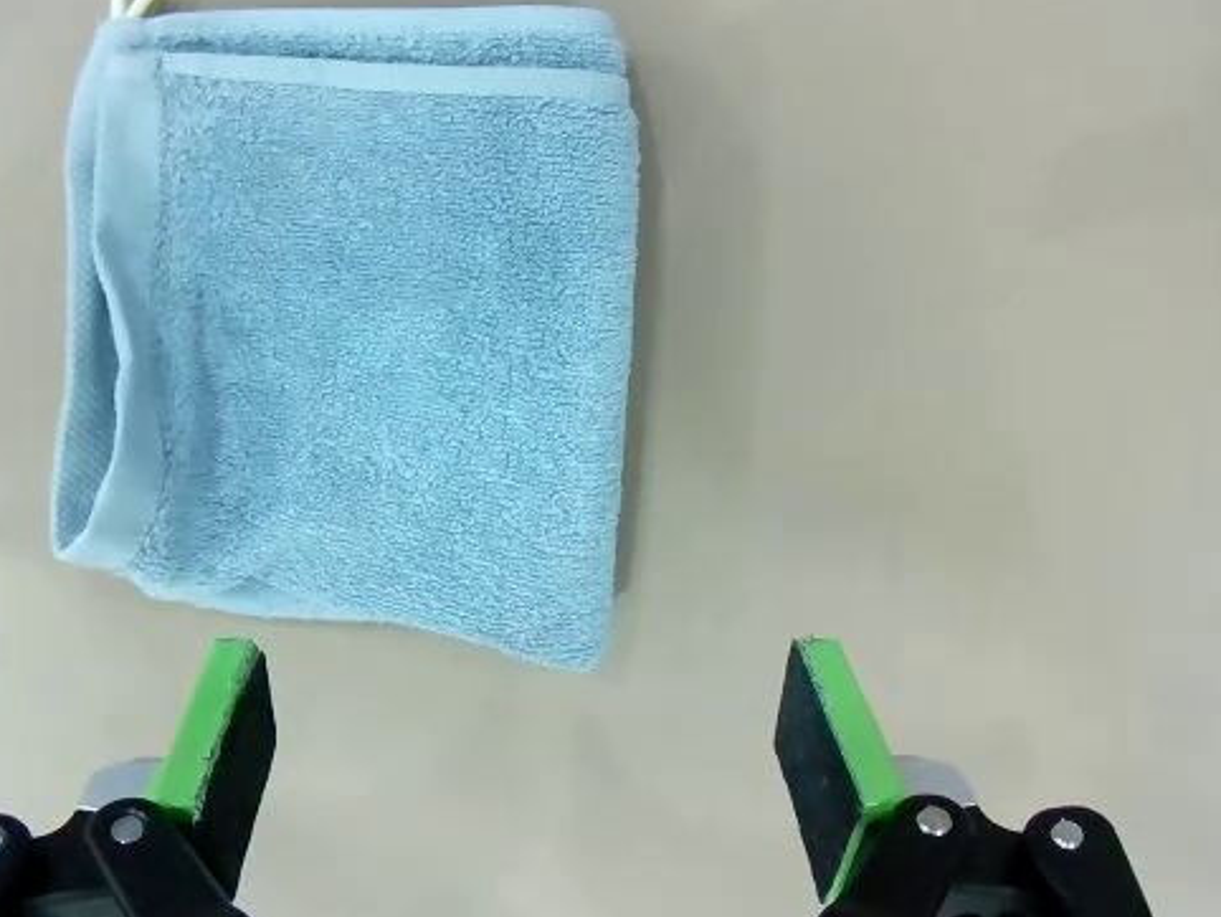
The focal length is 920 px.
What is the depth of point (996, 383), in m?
0.235
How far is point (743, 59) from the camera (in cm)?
22.8
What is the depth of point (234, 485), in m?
0.279
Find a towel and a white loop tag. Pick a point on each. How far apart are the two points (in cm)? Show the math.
Towel: pixel (350, 295), depth: about 26.3 cm
White loop tag: pixel (130, 3), depth: about 26.4 cm
Offset across the image: about 12.7 cm
Depth offset = 26.4 - 26.3 = 0.1 cm
Straight-line distance = sqrt(offset across the image^2 + depth offset^2) = sqrt(12.7^2 + 0.1^2) = 12.7 cm
